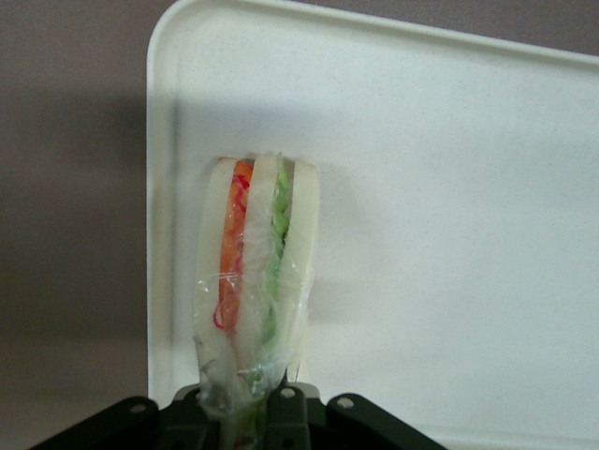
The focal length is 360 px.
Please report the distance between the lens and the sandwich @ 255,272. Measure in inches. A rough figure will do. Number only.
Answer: 5
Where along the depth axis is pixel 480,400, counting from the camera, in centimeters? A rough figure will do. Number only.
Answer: 25
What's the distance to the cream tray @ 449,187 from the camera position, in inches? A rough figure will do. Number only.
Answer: 8
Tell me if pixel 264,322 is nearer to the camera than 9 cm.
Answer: no
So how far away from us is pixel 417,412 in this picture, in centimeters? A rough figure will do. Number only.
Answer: 25
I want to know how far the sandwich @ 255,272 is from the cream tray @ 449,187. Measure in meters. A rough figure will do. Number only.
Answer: 0.13
